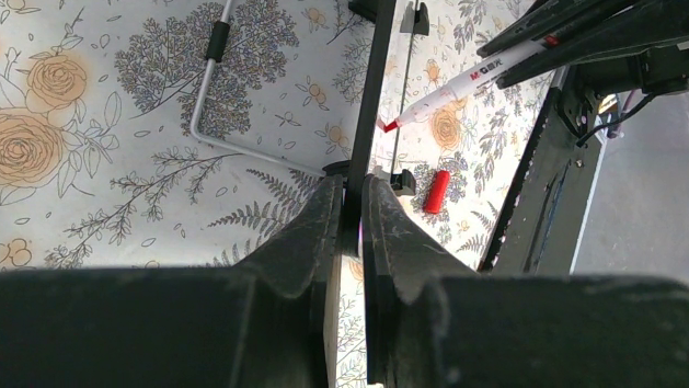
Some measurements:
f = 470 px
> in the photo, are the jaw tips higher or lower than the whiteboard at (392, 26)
In the photo, the jaw tips appear lower than the whiteboard at (392, 26).
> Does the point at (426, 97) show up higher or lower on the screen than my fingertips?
In the image, the point at (426, 97) appears higher than the fingertips.
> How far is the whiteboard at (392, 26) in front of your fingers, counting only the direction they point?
Looks like 5.1 cm.
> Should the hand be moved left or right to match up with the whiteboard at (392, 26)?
Right for the whiteboard at (392, 26).
